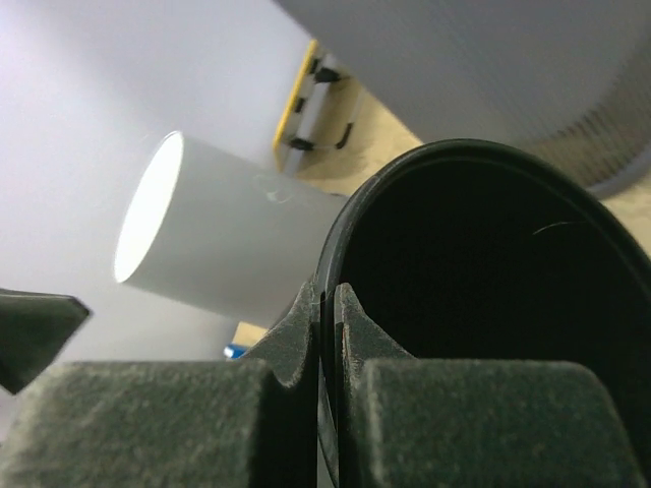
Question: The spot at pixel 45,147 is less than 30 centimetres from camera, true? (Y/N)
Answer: N

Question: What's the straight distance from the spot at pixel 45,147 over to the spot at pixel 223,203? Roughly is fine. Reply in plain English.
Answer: They're about 36 centimetres apart.

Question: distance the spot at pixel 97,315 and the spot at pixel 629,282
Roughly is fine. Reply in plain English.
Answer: Roughly 73 centimetres.

